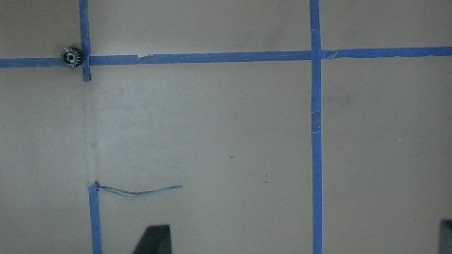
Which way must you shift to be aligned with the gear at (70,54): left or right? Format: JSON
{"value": "left"}
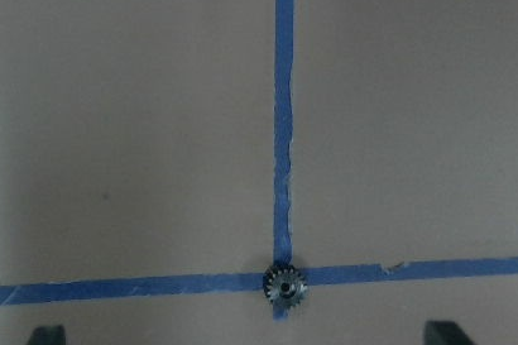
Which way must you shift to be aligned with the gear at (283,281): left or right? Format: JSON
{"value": "right"}
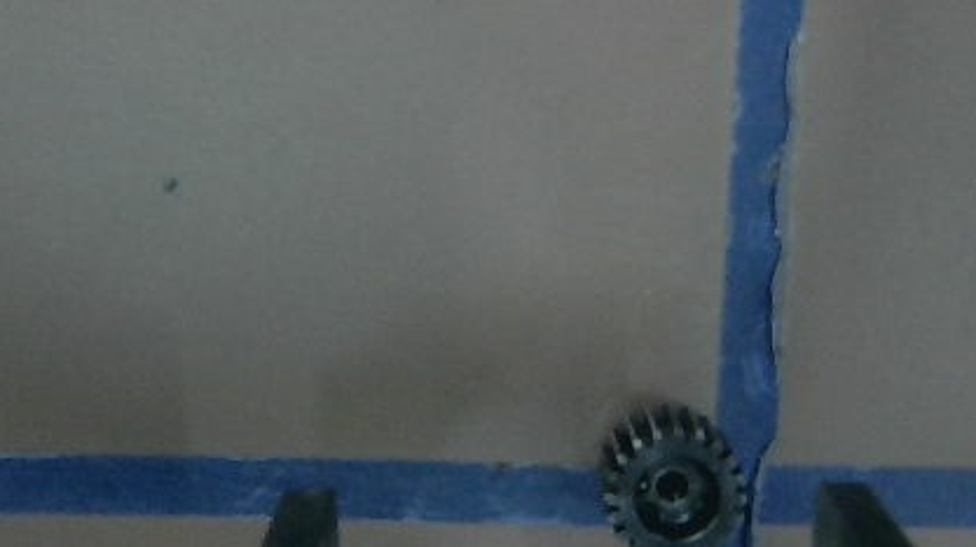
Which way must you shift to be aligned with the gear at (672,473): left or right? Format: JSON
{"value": "right"}
